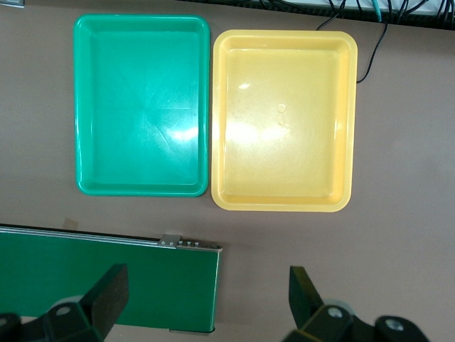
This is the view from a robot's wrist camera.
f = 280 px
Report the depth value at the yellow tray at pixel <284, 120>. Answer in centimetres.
Estimated at 53.7 centimetres.
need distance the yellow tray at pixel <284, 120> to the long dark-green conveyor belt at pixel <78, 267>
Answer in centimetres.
It's about 46.7 centimetres.
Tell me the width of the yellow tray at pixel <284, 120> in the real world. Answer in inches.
It measures about 10.5 inches.
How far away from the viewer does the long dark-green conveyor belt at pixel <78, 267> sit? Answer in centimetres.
Approximately 48.7 centimetres.
